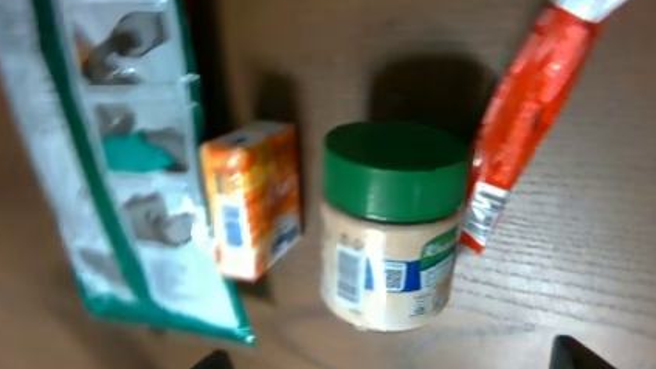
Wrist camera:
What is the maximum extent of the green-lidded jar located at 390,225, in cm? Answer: 9.7 cm
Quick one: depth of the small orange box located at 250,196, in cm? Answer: 25.0 cm
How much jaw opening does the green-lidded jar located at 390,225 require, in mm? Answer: 60 mm
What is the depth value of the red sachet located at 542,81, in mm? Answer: 209 mm
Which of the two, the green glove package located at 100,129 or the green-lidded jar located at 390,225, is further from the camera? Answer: the green glove package
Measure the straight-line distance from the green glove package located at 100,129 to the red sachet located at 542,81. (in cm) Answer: 22.7 cm
